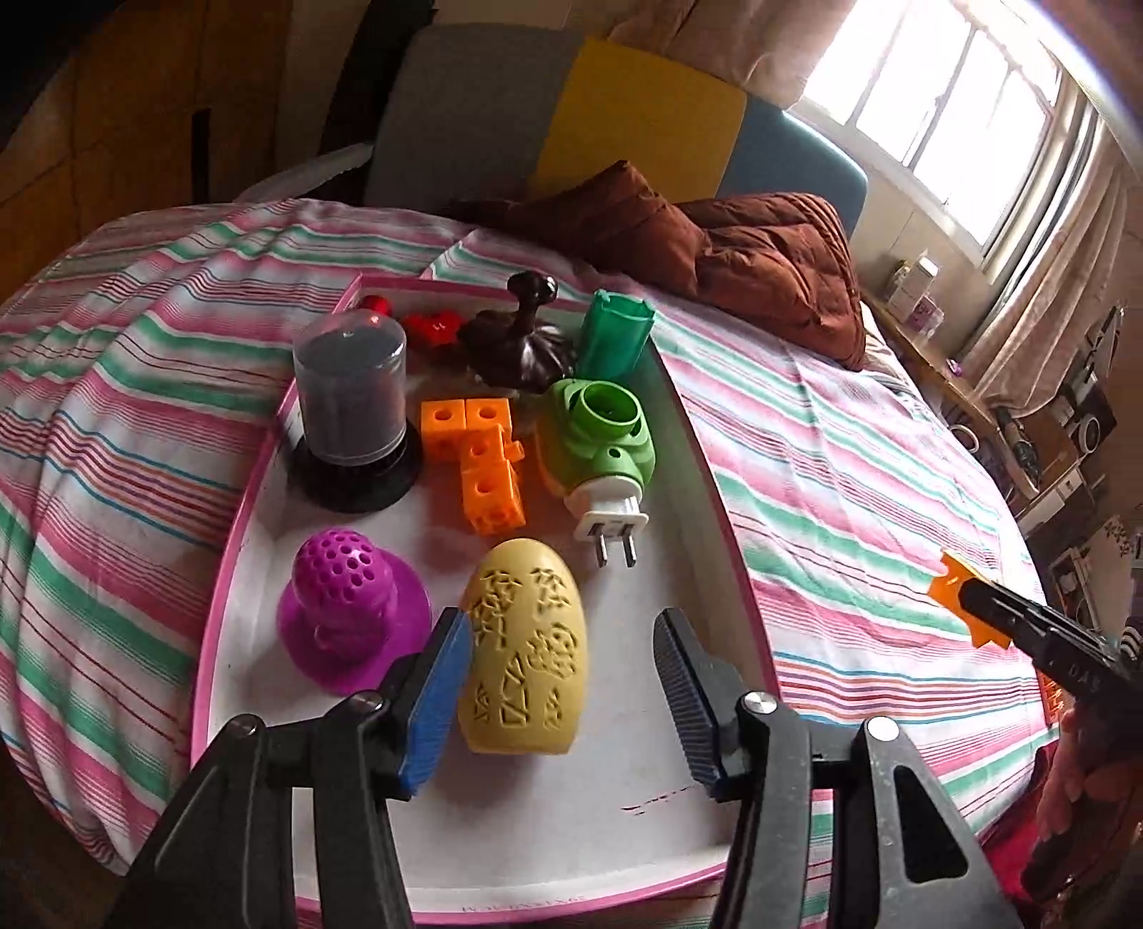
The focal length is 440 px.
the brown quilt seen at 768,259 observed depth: 15.9 in.
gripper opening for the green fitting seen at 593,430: 1.9 in.
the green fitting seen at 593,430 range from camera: 6.9 in.
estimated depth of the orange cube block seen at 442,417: 7.3 in.
